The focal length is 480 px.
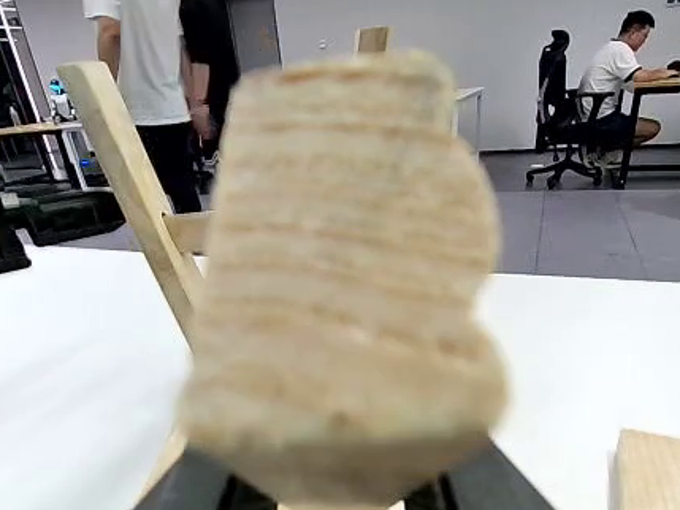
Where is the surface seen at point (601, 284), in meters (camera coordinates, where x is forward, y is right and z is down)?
(0.443, 0.243, 0.027)

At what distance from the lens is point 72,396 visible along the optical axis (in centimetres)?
37.5

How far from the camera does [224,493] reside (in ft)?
0.20

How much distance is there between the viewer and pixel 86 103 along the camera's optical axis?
291 mm

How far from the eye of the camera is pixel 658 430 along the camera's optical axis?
10.34 inches

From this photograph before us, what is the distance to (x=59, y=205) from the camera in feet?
1.00

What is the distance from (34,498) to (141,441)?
6.7 cm

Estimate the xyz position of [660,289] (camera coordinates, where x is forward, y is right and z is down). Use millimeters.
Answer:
(424, 285, 30)

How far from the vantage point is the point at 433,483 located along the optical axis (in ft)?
0.20

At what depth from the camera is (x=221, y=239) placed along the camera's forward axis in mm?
68

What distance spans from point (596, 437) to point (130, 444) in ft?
0.97

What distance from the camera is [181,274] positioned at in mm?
310

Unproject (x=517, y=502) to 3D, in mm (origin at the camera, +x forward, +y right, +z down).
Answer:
(58, 24, 33)

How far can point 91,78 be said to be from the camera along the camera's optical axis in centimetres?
29.3
